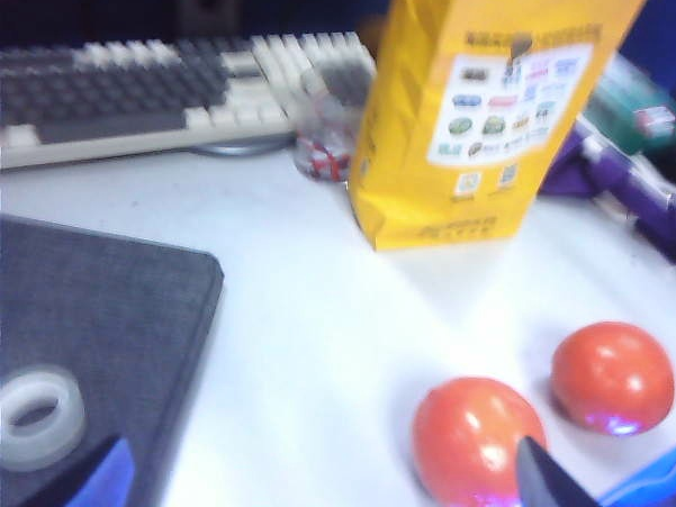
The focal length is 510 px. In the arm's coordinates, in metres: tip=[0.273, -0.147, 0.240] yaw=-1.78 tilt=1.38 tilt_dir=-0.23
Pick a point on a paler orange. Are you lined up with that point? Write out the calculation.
Paler orange: pixel (478, 440)
Where the gripper would land if lowered straight down: below the picture
Gap right in the picture ≈ 0.085 m
Gap up in the picture ≈ 0.091 m
Picture right, in the arm's axes = (cos(yaw), sin(yaw)) = (cos(-1.78), sin(-1.78)) = (-0.208, -0.978)
Picture up, in the arm's axes = (-sin(yaw), cos(yaw)) = (0.978, -0.208)
Move = gap right · picture right + gap up · picture up = 0.085 · (-0.208, -0.978) + 0.091 · (0.978, -0.208) = (0.071, -0.102) m
Target = tip + move = (0.273, -0.147) + (0.071, -0.102) = (0.344, -0.249) m
Distance to move = √(0.071² + (-0.102)²) = 0.124 m
Lined up (within 0.02 m)? 0.124 ≥ 0.02, so no
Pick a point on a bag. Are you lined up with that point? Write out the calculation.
Bag: pixel (483, 103)
Where the gripper would land if lowered straight down: below the picture
Gap right in the picture ≈ 0.089 m
Gap up in the picture ≈ 0.279 m
Picture right, in the arm's axes = (cos(yaw), sin(yaw)) = (cos(-1.78), sin(-1.78)) = (-0.208, -0.978)
Picture up, in the arm's axes = (-sin(yaw), cos(yaw)) = (0.978, -0.208)
Move = gap right · picture right + gap up · picture up = 0.089 · (-0.208, -0.978) + 0.279 · (0.978, -0.208) = (0.254, -0.145) m
Target = tip + move = (0.273, -0.147) + (0.254, -0.145) = (0.527, -0.292) m
Distance to move = √(0.254² + (-0.145)²) = 0.292 m
Lined up (within 0.02 m)? 0.292 ≥ 0.02, so no
